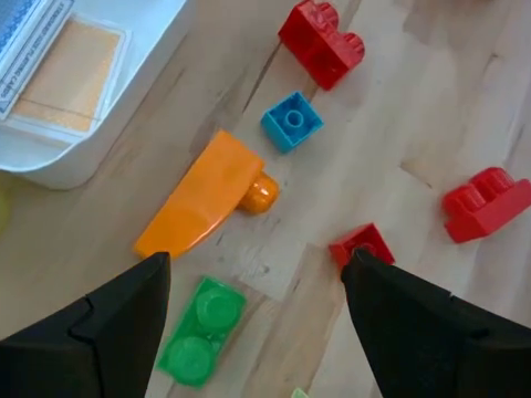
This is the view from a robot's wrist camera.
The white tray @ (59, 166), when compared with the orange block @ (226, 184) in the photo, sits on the left.
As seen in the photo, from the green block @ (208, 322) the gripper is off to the right.
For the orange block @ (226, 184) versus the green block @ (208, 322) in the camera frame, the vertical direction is up.
